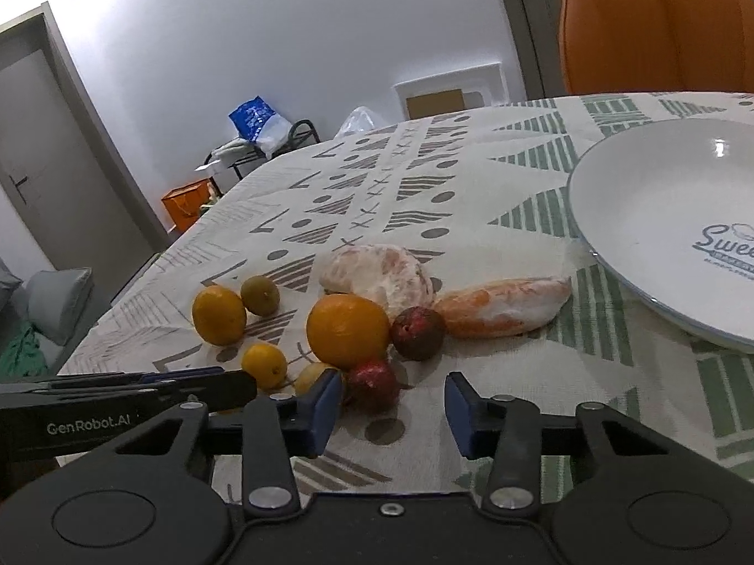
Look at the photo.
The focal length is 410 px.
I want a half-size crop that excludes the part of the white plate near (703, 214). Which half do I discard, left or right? right
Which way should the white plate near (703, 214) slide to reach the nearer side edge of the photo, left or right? right
